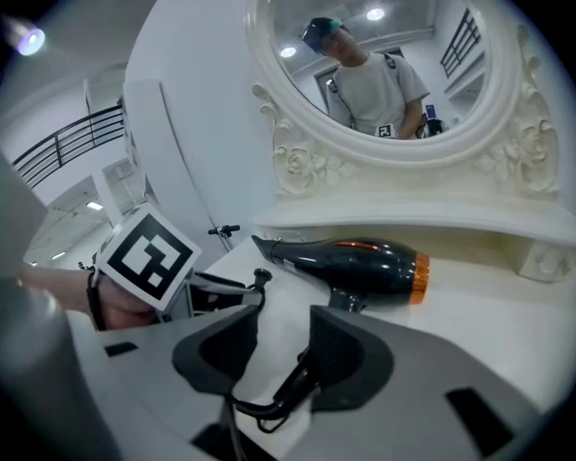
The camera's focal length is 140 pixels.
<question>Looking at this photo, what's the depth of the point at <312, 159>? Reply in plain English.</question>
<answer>Estimated at 32.1 cm.</answer>
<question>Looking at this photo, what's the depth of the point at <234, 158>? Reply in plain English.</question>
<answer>Estimated at 54.1 cm.</answer>
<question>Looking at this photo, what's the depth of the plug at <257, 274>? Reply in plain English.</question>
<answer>Estimated at 23.0 cm.</answer>
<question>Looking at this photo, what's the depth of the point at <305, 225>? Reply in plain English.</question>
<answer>Estimated at 27.0 cm.</answer>
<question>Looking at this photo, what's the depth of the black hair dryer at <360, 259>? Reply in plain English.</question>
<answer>Estimated at 15.5 cm.</answer>
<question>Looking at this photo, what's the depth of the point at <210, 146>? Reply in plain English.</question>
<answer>Estimated at 56.9 cm.</answer>
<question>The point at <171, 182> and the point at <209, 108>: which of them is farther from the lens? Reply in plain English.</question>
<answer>Probably the point at <171, 182>.</answer>
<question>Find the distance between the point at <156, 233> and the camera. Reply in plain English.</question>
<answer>9.7 cm from the camera.</answer>
